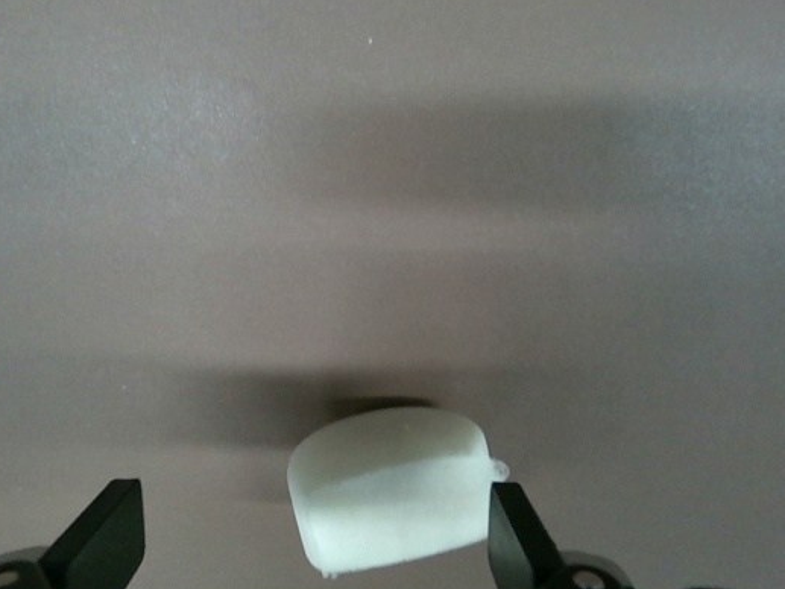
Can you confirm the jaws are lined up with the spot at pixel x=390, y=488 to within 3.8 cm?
Yes.
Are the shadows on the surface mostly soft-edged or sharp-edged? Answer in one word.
Soft
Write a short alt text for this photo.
A pale rounded object sits on a plain grey-brown surface near the two black fingers of a gripper.
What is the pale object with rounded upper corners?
It is a smooth, whitish, rounded block with a small nub on its right side, but exactly what it is isn't clear.
